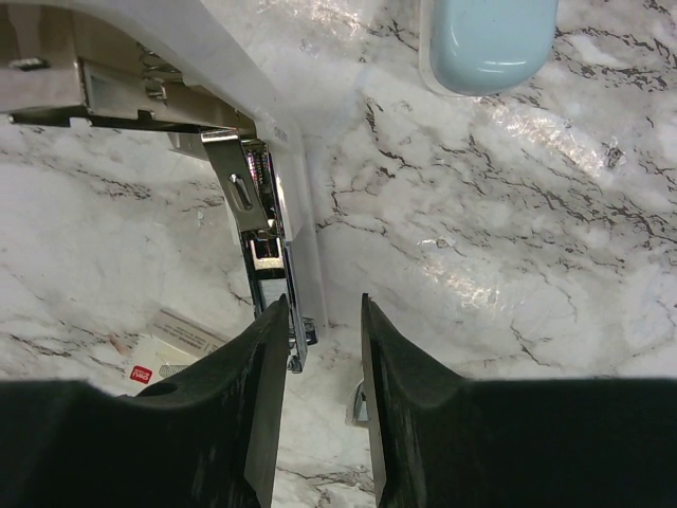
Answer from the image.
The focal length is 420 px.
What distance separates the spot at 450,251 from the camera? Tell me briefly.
Roughly 17.1 cm from the viewpoint.
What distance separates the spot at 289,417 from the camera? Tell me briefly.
Roughly 21.1 cm from the viewpoint.
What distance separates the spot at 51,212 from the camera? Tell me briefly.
Roughly 17.7 cm from the viewpoint.
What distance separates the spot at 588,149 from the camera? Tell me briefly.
Roughly 15.2 cm from the viewpoint.
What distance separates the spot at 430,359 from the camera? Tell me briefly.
Roughly 9.3 cm from the viewpoint.
